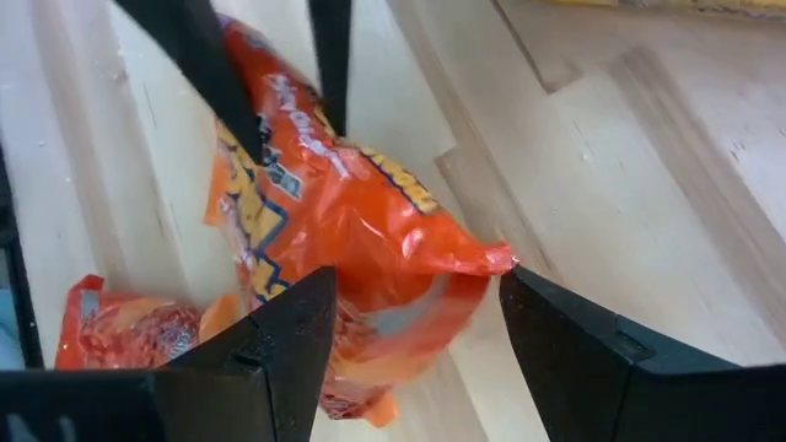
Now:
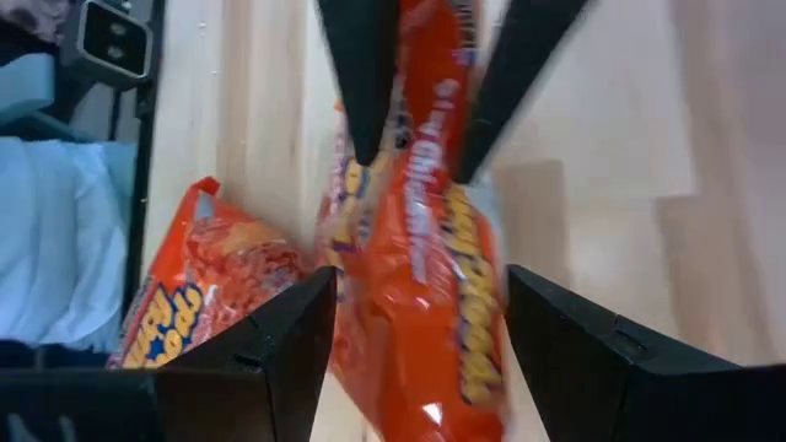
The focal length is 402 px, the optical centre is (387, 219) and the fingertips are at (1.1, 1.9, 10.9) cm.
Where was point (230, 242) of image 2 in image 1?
[120, 322]
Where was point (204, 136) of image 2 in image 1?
[74, 241]
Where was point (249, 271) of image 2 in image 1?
[144, 338]
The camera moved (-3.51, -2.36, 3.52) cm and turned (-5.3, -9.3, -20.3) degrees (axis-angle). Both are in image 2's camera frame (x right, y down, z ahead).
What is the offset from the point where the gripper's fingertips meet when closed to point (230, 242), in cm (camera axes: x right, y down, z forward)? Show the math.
Match in image 1: (120, 322)
Lens distortion: small
With the camera's turn undone = (120, 322) rotated by (5.3, 9.3, 20.3) degrees = (196, 199)
Shift in y = 199 - 242 = -43 px
Pixels from centre = 199 - 219 = -20 px
Depth = (focal length × move down - pixels from centre × move ahead) / shift = (402 × (-2.36) - (-20) × 3.52) / (-43) = (-948.72 - (-70.4)) / (-43) = -878.32 / (-43) = 20.4 cm
Right of the camera = (x - centre x) × depth / focal length = (230 - 387) × 20.4 / 402 = -8.0 cm
Down from the camera = (y - centre y) × depth / focal length = (242 - 219) × 20.4 / 402 = 1.2 cm
From the fingertips = (right, down, depth) - fingertips = (-8.0, 1.2, 20.4) - (1.1, 1.9, 10.9) = (-9.1, -0.7, 9.5) cm
If I closed now, would that point be between the fingertips? no
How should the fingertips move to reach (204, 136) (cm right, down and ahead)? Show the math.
Match in image 1: (74, 241)
Lens distortion: small, but the point shifts too little to triangulate reliably
Depth by eye ≈ 27.0 cm
Right of the camera = (x - centre x) × depth / focal length = (204 - 387) × 27.0 / 402 = -12.3 cm
Down from the camera = (y - centre y) × depth / focal length = (136 - 219) × 27.0 / 402 = -5.6 cm
From the fingertips = (right, down, depth) - fingertips = (-12.3, -5.6, 27.0) - (1.1, 1.9, 10.9) = (-13.4, -7.5, 16.1) cm
If I closed now, would that point be between the fingertips? no
